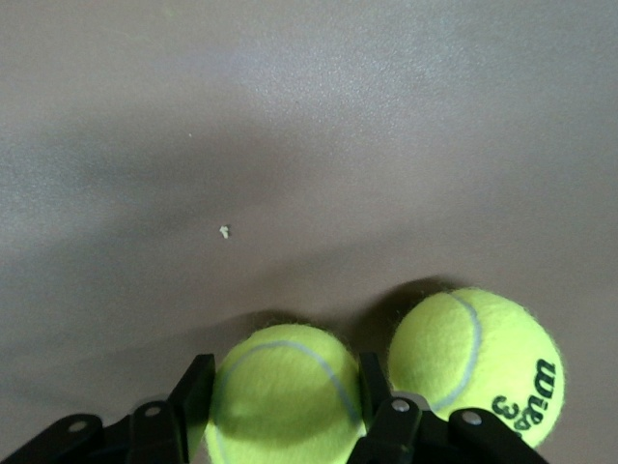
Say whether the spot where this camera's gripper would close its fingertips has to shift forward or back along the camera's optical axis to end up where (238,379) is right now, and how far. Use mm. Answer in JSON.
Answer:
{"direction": "back", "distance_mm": 30}

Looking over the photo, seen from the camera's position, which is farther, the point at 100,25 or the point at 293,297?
the point at 293,297

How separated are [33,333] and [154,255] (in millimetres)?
69

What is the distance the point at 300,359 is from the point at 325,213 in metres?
0.063

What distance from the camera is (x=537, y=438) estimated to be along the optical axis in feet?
0.434

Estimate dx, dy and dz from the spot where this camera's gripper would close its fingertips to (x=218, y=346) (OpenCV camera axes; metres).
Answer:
(-0.034, -0.006, 0.015)

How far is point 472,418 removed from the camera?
0.339 ft

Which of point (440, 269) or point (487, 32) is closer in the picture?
point (487, 32)

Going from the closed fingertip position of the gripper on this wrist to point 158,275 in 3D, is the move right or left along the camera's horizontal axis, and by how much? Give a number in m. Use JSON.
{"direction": "left", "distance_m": 0.057}

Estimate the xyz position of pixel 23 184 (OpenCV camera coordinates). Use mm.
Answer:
(-117, -20, 150)

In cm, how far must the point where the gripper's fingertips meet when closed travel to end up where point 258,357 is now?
2.9

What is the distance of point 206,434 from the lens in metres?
0.136

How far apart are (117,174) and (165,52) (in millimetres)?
52

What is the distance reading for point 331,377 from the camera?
13.6 cm

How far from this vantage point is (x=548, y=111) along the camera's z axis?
16.2cm

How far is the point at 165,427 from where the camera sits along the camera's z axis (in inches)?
4.06

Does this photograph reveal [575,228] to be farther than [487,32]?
Yes

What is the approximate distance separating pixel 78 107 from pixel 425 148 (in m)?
0.141

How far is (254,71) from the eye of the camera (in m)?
0.146

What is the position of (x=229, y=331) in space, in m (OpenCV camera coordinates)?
(-0.039, 0.046, 0.177)

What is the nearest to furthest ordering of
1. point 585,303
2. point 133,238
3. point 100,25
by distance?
point 100,25, point 133,238, point 585,303

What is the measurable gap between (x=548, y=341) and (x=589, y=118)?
0.329 feet

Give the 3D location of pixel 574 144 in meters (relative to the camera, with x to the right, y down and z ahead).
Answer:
(0.118, -0.040, 0.167)

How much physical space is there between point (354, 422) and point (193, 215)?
0.104m

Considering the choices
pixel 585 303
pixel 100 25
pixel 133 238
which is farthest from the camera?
pixel 585 303

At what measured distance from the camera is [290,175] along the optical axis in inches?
6.27

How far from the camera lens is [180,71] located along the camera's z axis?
144 mm
